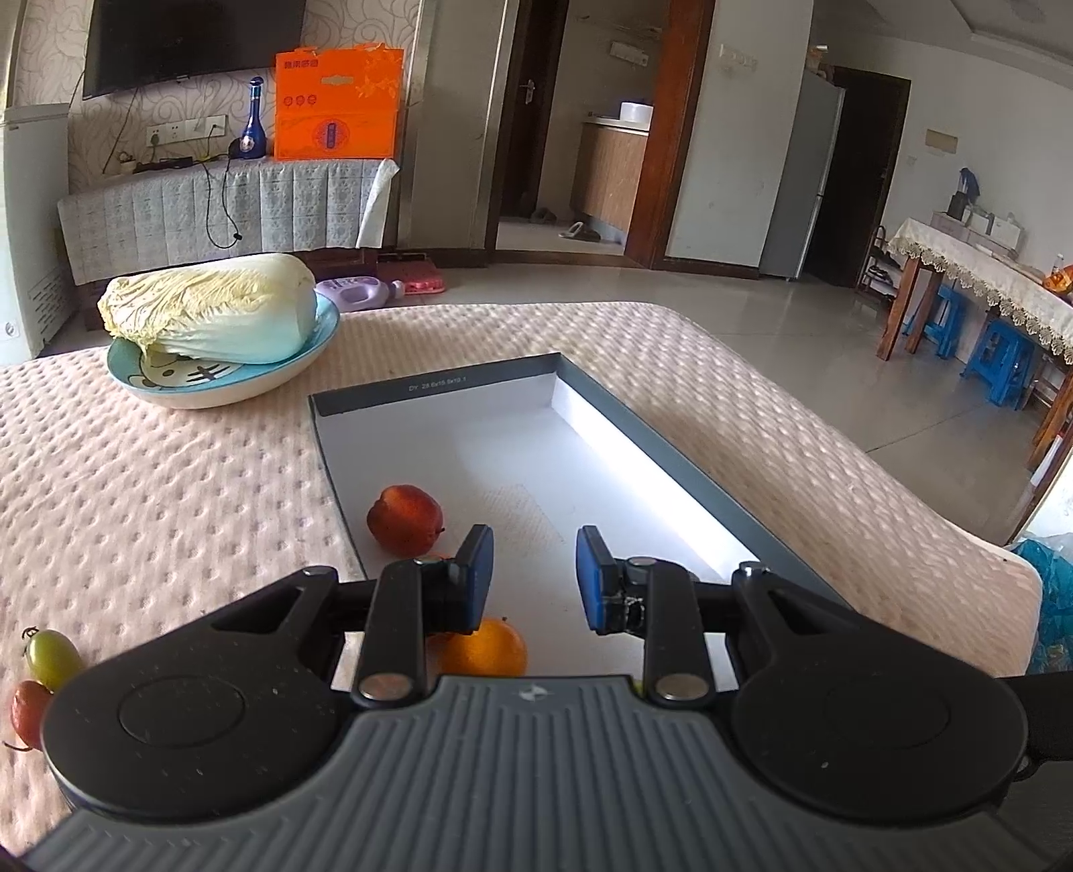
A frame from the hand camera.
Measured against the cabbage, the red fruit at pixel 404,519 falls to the right in the image.
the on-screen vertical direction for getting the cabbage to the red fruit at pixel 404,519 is down
